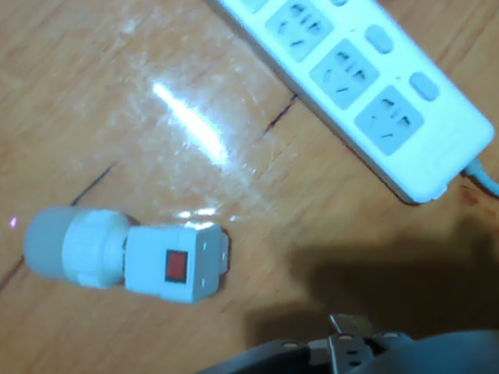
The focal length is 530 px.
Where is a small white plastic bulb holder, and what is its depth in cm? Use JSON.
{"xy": [95, 252], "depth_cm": 31.5}
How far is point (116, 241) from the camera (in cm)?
31.5
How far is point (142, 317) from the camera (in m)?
0.375
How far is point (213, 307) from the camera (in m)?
0.376
